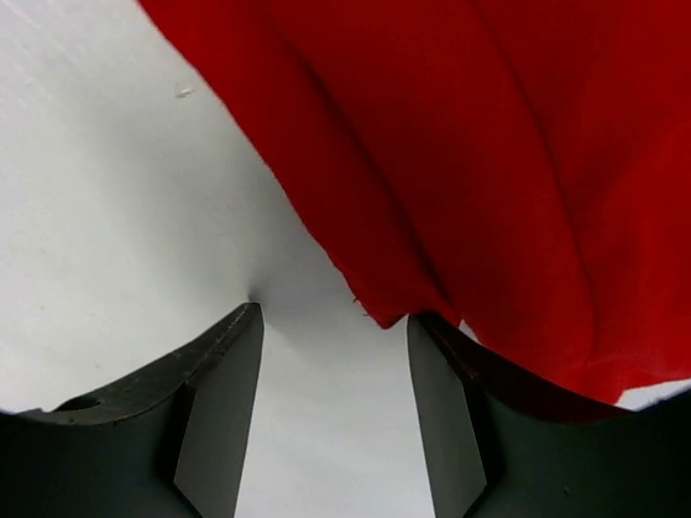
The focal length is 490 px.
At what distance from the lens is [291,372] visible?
6.95 inches

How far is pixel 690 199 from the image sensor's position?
0.117 m

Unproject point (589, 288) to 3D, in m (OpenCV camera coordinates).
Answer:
(0.066, 0.008, 0.133)

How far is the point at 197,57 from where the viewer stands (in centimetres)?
9.1

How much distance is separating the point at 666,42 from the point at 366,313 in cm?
9.9

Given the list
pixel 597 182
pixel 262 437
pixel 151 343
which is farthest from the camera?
pixel 262 437

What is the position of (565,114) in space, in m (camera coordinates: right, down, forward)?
(0.046, -0.030, 0.102)

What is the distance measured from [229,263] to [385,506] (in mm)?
212

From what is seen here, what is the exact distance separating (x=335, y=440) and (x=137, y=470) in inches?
6.58

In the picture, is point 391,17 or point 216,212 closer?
point 391,17

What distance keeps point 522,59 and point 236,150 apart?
0.204 feet

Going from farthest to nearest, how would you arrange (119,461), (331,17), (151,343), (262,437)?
(262,437)
(151,343)
(331,17)
(119,461)

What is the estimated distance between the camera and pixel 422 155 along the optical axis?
0.107 meters

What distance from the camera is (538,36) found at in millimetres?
91

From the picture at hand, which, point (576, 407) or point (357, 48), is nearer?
point (576, 407)

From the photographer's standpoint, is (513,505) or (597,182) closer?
(513,505)

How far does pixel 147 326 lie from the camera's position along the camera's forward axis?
6.13 inches

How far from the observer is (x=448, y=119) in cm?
10.0

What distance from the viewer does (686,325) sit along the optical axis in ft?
0.464

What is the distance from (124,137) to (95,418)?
67 millimetres

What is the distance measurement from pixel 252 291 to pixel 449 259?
0.188 feet

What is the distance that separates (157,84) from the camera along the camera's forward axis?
96mm

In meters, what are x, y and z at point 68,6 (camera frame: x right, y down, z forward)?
(-0.050, -0.046, 0.085)
